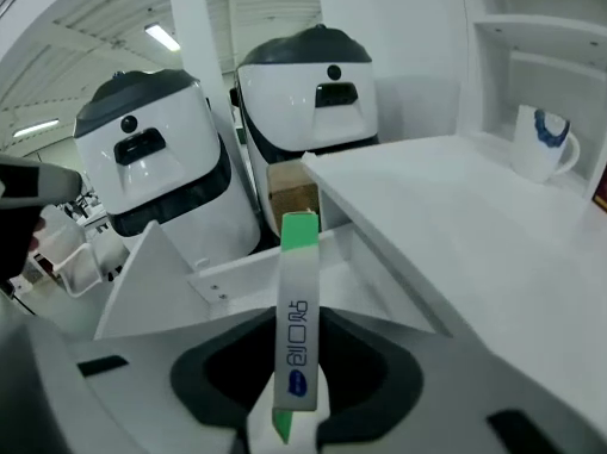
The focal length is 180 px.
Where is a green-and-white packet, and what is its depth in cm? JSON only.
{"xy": [297, 319], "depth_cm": 9.3}
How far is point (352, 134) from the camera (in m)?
0.638
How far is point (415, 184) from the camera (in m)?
0.164
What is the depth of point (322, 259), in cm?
32.2
